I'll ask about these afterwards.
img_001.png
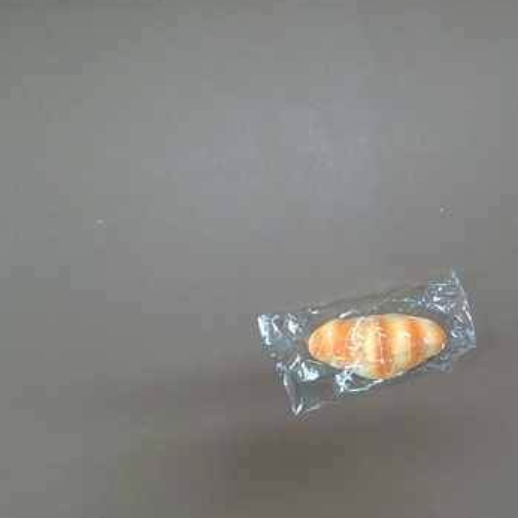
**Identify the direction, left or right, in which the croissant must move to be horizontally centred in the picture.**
Left.

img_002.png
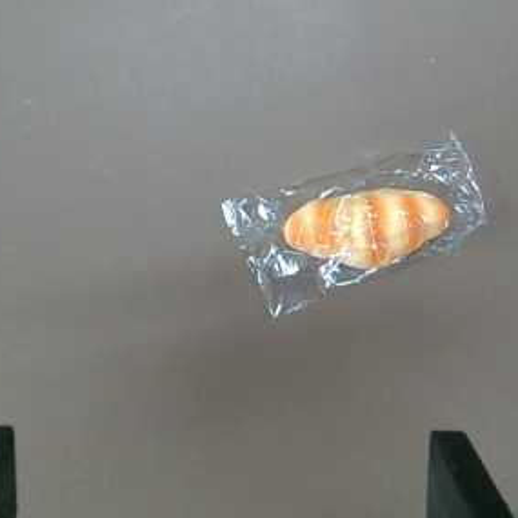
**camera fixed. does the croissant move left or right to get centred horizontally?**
Left.

